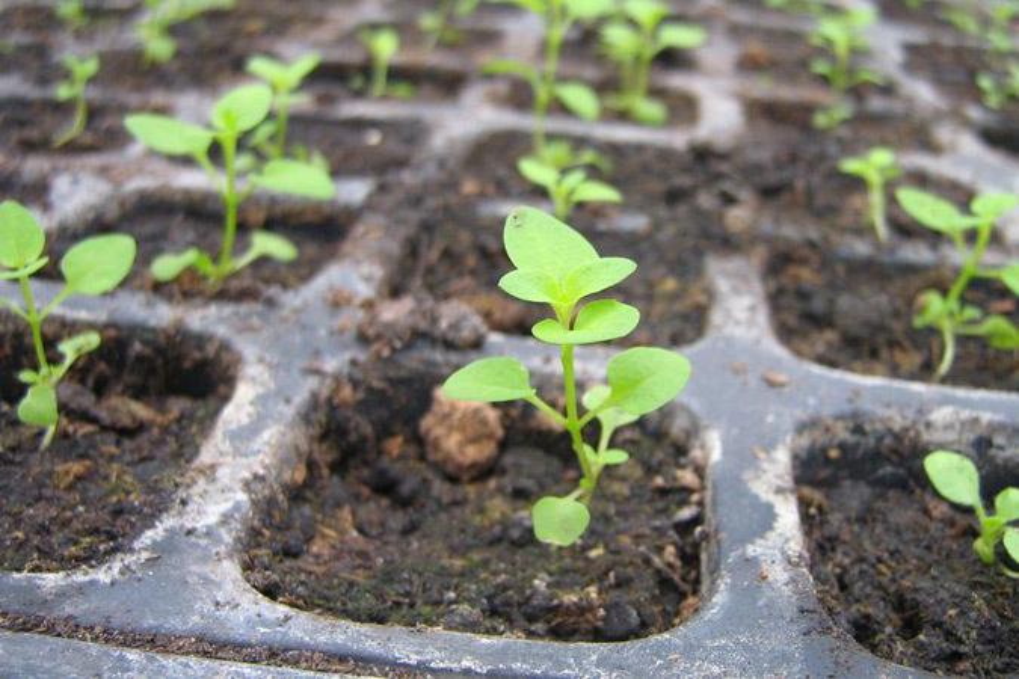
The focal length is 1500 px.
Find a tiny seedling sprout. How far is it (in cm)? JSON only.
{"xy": [566, 329], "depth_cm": 14.3}
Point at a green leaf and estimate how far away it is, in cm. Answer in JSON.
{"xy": [591, 325], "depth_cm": 13.9}
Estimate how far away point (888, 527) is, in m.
0.156
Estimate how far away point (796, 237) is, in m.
0.205
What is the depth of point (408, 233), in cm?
19.7
